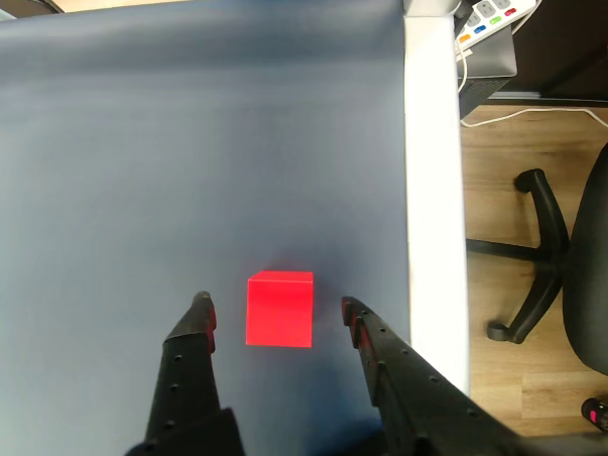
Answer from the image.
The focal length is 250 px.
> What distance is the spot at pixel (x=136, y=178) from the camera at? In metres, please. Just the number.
0.187
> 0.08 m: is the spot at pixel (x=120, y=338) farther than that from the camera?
Yes.
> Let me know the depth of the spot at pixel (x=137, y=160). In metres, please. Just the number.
0.187
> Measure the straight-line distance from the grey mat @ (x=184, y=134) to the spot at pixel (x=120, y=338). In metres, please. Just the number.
0.160
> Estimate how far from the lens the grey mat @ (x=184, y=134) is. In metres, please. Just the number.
0.186
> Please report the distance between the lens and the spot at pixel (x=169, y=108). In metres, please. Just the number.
0.187
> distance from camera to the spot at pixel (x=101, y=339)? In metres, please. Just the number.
0.183
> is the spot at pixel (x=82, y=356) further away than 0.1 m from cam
Yes.
